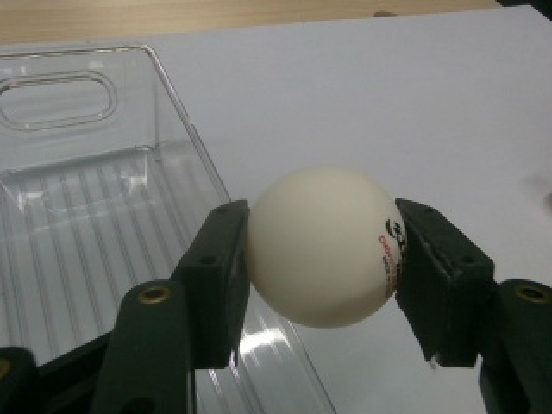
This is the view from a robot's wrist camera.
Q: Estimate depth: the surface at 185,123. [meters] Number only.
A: 0.169
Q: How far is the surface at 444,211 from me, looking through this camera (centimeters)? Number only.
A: 27.1
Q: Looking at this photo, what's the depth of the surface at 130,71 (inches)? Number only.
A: 7.9
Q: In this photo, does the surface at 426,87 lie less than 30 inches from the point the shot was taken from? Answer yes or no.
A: yes
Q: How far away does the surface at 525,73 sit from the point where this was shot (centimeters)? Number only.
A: 41.8
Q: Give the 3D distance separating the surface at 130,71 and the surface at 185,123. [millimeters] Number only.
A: 60
